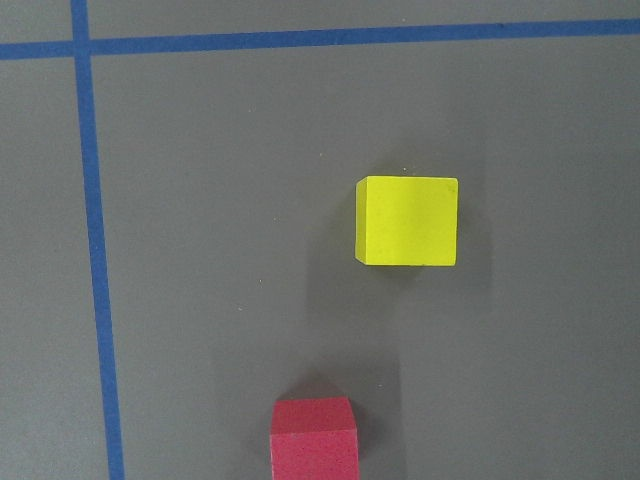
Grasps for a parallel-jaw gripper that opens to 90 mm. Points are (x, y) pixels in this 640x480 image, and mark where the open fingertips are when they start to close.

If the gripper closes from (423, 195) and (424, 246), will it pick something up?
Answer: No

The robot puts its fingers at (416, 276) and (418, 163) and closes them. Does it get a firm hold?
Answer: Yes

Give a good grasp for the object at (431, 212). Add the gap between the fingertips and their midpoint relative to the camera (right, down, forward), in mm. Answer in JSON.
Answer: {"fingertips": [[342, 220], [459, 221]], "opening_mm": 73, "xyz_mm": [50, -13, 286]}

